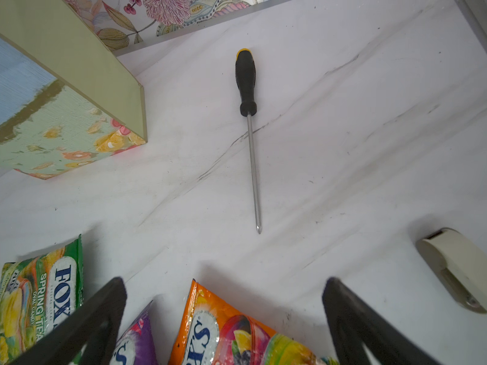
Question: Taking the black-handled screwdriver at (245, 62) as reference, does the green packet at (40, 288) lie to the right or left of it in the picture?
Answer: Left

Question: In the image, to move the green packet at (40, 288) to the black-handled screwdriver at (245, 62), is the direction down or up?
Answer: Up

